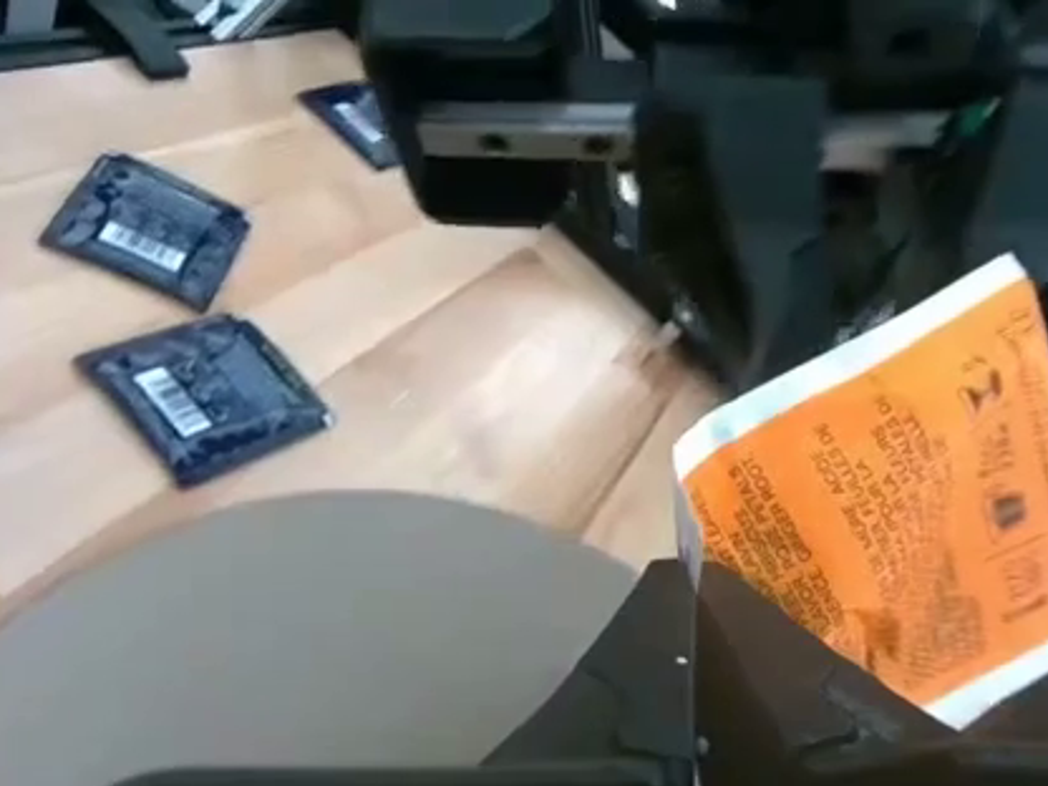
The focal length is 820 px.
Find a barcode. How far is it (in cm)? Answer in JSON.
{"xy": [172, 401], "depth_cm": 30.9}
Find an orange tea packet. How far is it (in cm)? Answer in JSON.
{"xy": [888, 495], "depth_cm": 12.2}
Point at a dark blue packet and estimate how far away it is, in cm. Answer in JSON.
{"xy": [139, 222], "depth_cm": 35.1}
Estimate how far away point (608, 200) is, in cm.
56.1
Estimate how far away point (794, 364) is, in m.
0.137
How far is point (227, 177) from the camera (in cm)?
40.6
